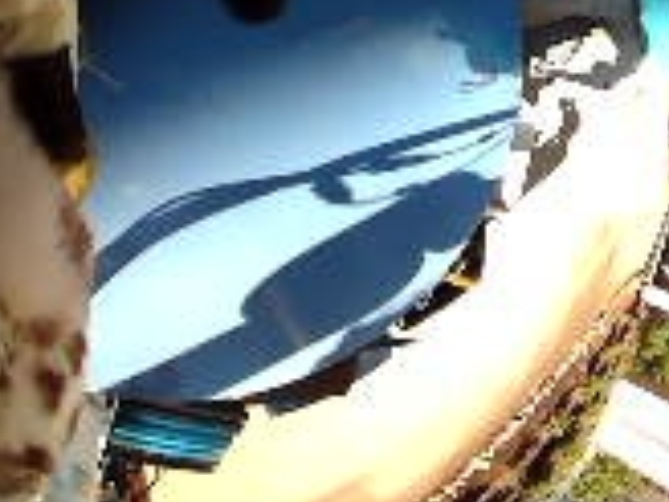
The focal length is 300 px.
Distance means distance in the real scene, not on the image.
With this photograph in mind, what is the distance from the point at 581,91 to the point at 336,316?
2.914 m

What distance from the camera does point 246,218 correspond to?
0.352 metres

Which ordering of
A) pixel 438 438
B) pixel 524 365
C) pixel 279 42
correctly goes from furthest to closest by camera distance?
pixel 524 365
pixel 438 438
pixel 279 42

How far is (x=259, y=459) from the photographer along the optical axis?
1.604 m

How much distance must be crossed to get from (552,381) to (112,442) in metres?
5.350

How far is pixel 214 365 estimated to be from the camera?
40.3 centimetres

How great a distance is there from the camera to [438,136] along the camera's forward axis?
43.8 cm

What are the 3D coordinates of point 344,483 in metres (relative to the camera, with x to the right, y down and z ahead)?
(0.072, 1.843, 2.133)

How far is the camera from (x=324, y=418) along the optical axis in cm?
170.0

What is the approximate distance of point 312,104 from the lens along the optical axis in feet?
1.095

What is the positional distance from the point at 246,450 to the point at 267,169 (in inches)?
68.87

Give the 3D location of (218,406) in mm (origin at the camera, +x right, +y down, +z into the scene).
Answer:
(-195, 267, 485)

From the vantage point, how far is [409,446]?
2.362 metres

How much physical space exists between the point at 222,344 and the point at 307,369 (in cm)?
15.0

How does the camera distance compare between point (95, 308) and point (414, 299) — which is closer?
point (95, 308)

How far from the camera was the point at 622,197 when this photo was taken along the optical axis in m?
3.203

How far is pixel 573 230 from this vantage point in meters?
2.526

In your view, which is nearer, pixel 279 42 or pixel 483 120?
pixel 279 42

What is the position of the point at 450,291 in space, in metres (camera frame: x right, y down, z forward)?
(0.531, 0.197, 1.372)

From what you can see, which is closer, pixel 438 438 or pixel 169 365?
pixel 169 365

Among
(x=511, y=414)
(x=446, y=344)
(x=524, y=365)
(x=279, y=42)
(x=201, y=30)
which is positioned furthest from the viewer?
(x=511, y=414)

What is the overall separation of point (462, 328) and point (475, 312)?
0.142 meters

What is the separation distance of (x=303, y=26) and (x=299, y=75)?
0.059 m
